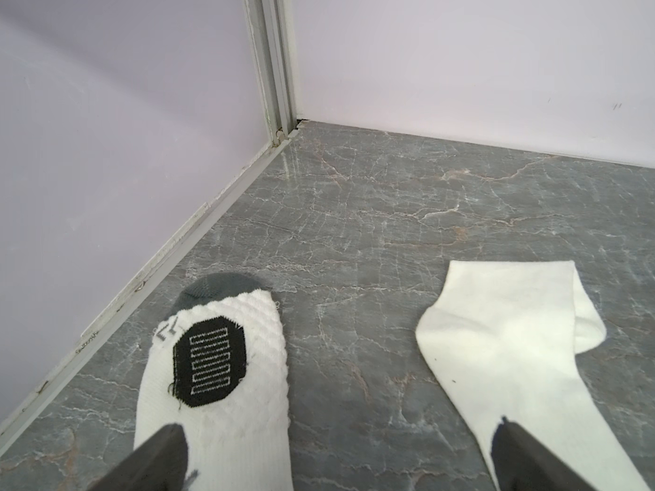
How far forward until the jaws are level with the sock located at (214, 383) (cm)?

roughly 7.6 cm

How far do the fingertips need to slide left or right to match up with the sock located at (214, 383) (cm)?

left: 7.1 cm

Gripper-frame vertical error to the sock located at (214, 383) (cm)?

down: 5.7 cm

